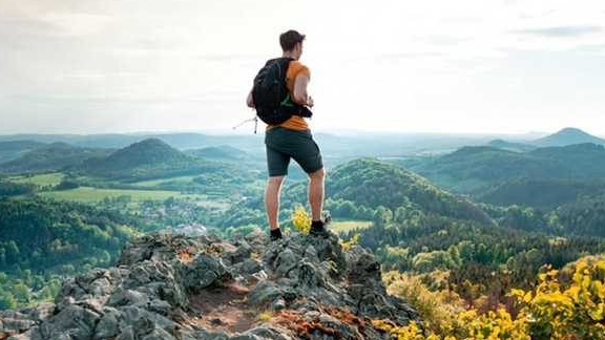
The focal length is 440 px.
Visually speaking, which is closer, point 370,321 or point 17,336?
point 17,336

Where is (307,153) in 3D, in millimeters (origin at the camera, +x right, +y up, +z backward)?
(93, 359, -9730)

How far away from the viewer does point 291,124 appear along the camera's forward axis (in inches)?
381

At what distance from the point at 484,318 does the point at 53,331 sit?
6149mm

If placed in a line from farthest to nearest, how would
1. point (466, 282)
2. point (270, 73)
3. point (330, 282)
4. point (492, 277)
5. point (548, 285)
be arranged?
point (492, 277) > point (466, 282) > point (330, 282) > point (270, 73) > point (548, 285)

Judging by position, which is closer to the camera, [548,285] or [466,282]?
[548,285]

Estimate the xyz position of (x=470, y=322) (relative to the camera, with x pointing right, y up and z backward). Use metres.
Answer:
(1.76, -1.61, -4.80)

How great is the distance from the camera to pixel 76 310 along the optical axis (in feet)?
22.8

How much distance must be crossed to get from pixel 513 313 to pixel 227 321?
35383mm

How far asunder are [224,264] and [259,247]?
2.74 meters

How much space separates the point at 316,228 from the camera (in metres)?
11.9

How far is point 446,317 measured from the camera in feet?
54.0

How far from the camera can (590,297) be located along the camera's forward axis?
3731 millimetres

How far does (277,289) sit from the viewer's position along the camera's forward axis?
9.10m

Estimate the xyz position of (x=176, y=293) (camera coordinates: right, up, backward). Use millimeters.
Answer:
(-2343, -2296, -8151)

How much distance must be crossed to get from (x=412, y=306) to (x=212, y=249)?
5853 mm

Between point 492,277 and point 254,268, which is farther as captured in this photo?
point 492,277

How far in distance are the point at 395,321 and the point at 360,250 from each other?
10.8ft

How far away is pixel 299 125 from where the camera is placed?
31.8 ft

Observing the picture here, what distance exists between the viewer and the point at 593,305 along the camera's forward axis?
3571 millimetres

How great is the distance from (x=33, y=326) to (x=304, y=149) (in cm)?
593

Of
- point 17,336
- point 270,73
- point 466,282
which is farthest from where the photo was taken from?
point 466,282

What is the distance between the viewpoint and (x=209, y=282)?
30.6 ft
